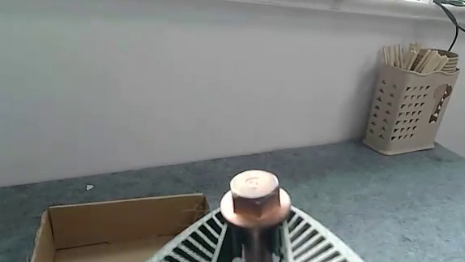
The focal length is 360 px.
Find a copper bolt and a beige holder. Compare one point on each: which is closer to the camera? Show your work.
Copper bolt: pixel (254, 205), depth ≈ 11.3 cm
Beige holder: pixel (411, 100), depth ≈ 68.7 cm
Compare the depths: 11.3 < 68.7
Closer to the camera: copper bolt
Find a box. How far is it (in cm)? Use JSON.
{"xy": [87, 243], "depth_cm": 37.7}
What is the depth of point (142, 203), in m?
0.383
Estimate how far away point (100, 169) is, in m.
0.503
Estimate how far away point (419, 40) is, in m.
0.720
